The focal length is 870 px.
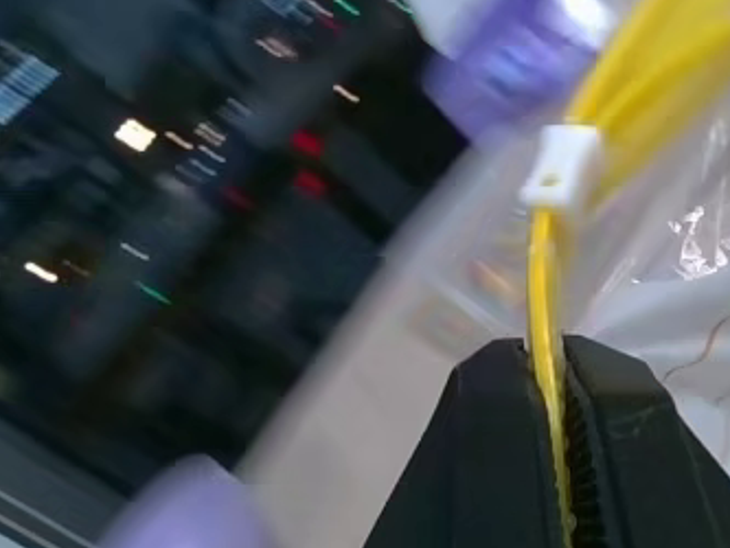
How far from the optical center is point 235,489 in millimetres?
416

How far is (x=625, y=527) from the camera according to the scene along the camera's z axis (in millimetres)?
62

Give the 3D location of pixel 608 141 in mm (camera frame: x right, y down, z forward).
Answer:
(27, -15, 94)

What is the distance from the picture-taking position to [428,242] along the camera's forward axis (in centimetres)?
54.7

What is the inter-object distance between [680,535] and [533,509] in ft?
0.036

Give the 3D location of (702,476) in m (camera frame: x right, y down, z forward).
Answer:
(0.027, 0.016, 0.067)

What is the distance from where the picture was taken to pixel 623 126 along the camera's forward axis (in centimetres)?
9.6

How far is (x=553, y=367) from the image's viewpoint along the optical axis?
3.25 inches

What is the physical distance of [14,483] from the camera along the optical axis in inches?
26.08

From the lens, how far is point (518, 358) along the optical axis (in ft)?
0.280

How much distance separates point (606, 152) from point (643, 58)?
0.013 metres

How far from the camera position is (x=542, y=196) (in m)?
0.090

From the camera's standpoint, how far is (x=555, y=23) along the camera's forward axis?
1.697 feet

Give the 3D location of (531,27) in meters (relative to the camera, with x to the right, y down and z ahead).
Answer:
(0.101, -0.150, 0.522)
